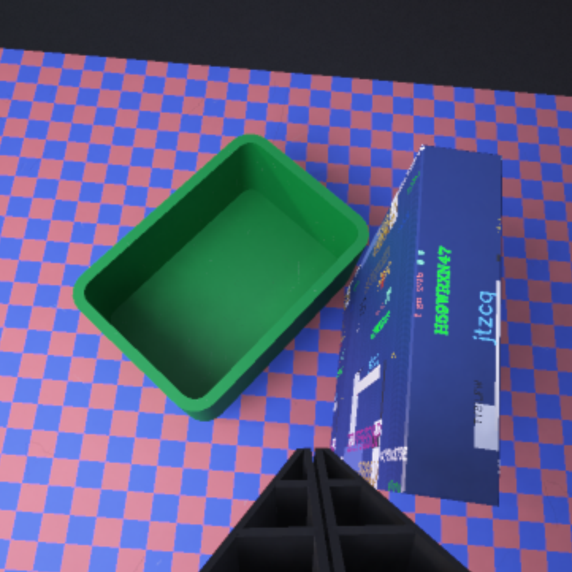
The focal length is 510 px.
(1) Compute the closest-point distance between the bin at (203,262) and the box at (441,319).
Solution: 0.005 meters
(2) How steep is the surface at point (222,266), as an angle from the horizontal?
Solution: 0 deg
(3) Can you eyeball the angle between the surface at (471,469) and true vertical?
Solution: 90 deg
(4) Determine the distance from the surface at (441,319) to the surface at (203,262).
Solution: 0.209 meters
